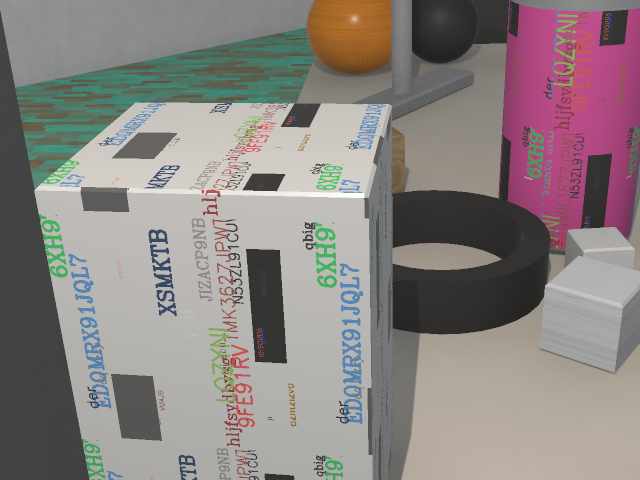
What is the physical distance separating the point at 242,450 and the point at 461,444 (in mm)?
102

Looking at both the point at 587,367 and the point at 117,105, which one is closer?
the point at 587,367

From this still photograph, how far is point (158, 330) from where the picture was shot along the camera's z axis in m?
0.210

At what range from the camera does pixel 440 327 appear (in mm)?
360

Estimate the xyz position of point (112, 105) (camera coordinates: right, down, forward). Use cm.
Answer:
(-76.5, -49.6, 321.4)

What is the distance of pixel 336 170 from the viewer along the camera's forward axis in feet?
0.659

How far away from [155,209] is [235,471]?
0.075m

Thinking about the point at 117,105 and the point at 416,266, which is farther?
the point at 117,105

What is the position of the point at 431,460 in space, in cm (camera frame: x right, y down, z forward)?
(3.7, 7.3, 29.0)

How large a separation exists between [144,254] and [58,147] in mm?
2737

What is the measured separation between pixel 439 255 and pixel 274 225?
24.4 centimetres

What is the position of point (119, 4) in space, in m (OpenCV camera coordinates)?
(-0.844, -0.991, 3.671)

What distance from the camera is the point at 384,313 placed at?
0.798 ft

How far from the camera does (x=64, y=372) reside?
1038mm

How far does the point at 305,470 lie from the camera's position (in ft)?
0.729

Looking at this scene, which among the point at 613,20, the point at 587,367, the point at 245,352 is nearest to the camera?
the point at 245,352

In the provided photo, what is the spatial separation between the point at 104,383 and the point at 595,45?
0.261 metres

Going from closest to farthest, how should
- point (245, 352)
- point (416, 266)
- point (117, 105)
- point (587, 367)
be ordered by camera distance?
point (245, 352)
point (587, 367)
point (416, 266)
point (117, 105)

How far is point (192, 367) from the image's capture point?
0.701 ft

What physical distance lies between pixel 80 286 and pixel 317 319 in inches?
2.26

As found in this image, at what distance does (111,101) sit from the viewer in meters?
3.263

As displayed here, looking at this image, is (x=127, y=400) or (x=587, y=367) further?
(x=587, y=367)

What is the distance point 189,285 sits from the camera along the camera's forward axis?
20.4 centimetres
